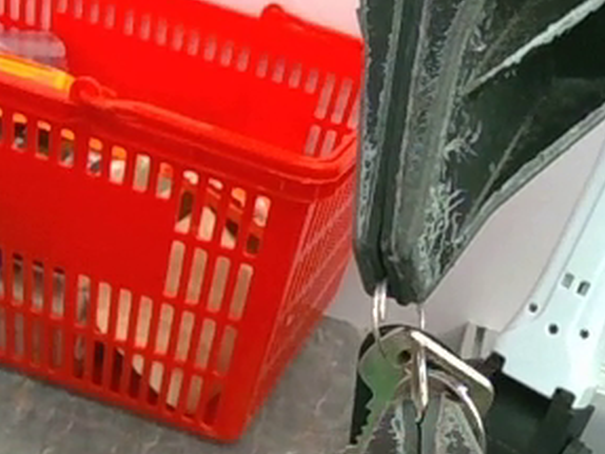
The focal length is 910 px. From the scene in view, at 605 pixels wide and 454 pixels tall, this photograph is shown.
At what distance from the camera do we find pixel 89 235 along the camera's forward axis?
23.84 inches

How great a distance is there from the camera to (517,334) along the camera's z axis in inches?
20.69

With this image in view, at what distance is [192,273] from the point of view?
59.8 cm

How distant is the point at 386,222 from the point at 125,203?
0.448 metres

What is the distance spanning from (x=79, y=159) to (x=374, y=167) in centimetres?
44.5

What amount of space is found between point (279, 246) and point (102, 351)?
0.574ft

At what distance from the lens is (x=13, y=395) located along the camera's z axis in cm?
67.3

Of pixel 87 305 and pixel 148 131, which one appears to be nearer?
pixel 148 131

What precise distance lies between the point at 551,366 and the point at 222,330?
21.8cm

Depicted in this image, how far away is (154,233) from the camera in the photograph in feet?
1.927

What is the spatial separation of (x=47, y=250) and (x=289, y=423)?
0.719ft

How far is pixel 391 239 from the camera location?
0.151 meters

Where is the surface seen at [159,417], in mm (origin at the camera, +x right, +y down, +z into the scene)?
(-101, 137, 665)

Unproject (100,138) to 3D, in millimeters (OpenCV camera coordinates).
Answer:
(-115, -50, 560)

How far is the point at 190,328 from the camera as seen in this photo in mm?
621

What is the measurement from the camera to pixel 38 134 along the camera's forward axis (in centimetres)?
58.2

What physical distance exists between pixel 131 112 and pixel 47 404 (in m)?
0.247

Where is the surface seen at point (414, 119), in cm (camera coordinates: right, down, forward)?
(1.9, -1.8, 15.3)

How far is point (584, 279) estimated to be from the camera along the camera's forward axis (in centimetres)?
51.0
